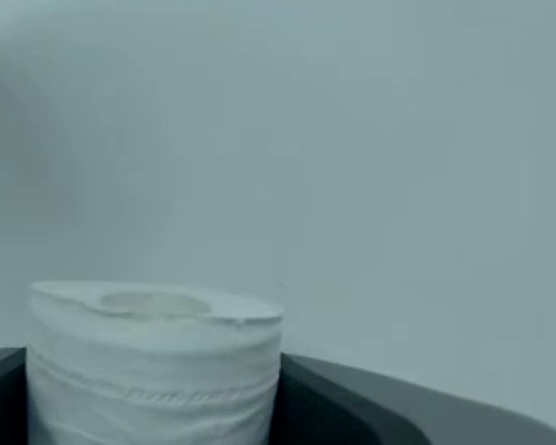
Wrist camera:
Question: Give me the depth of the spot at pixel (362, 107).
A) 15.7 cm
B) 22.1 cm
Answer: B

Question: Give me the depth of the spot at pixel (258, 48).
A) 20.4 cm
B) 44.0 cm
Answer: A

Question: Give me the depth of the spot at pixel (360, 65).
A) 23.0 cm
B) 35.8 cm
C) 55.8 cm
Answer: A

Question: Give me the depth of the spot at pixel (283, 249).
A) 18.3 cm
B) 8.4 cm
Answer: A

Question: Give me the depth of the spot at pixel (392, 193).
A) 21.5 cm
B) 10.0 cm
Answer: A

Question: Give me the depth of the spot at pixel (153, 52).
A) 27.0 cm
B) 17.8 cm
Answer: B

